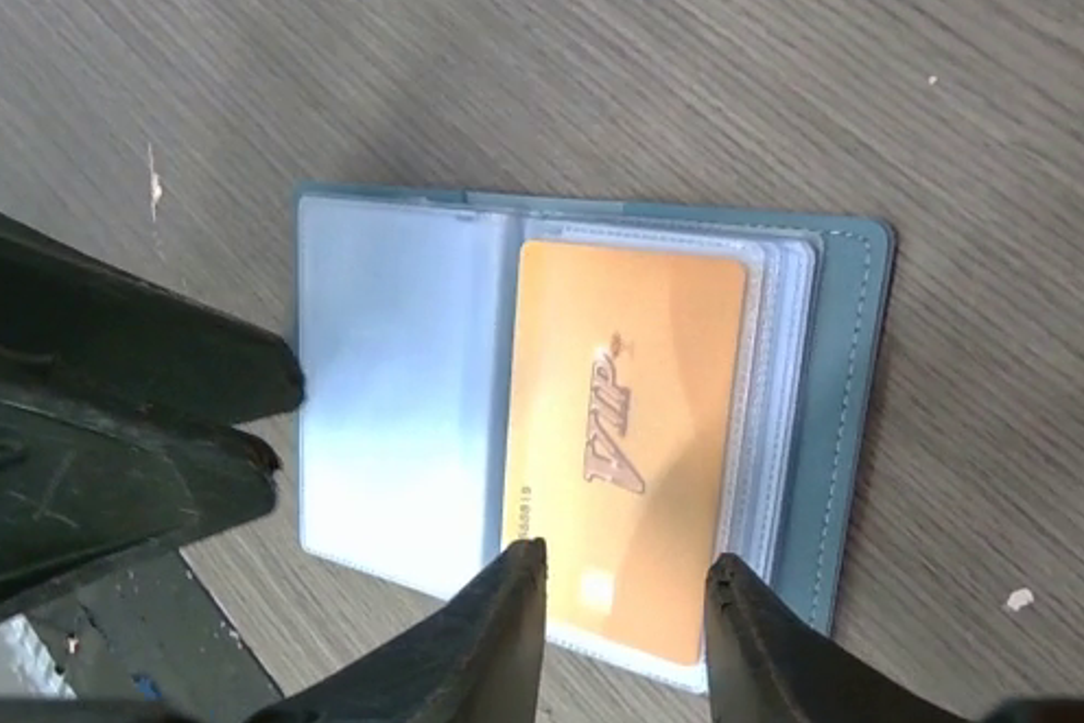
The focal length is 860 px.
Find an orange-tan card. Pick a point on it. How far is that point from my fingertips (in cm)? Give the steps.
Where the fingertips would meet: pixel (621, 567), depth ~ 14.9 cm
Orange-tan card: pixel (626, 335), depth ~ 17.7 cm
Ahead = object depth - fingertip depth = 17.7 - 14.9 = 2.8 cm
Right of the fingertips ~ 0.1 cm
Down from the fingertips ~ -4.5 cm
Straight-line distance = sqrt(ahead**2 + right**2 + down**2) = sqrt(2.8**2 + 0.1**2 + (-4.5)**2) = 5.3 cm
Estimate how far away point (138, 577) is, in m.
0.31
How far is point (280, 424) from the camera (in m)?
0.26
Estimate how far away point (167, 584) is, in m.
0.30
